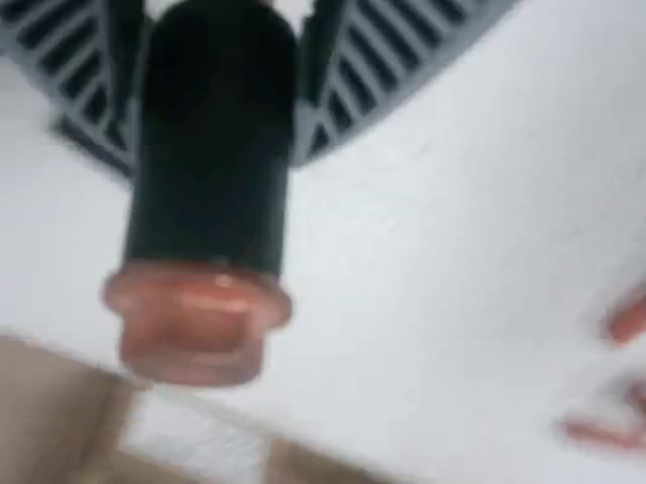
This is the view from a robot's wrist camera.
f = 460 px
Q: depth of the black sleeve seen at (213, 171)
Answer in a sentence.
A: From the lens, the black sleeve seen at (213, 171) is about 10.3 centimeters away.
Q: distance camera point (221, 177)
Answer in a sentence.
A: The estimated depth of point (221, 177) from the camera is 10.3 centimeters.
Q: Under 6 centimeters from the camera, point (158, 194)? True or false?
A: false
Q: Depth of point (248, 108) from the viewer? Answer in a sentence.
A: The camera sees point (248, 108) at a depth of 10.9 centimeters.
